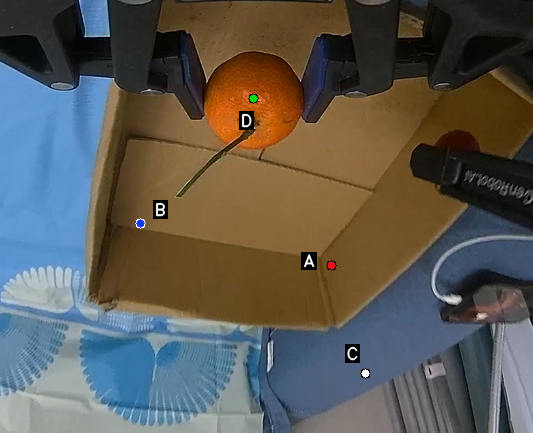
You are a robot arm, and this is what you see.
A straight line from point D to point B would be 0.33 m long.
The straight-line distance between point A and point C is 0.20 m.
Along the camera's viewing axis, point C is 0.55 m out.
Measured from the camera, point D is 0.12 m away.
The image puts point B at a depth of 0.42 m.
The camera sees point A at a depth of 0.48 m.
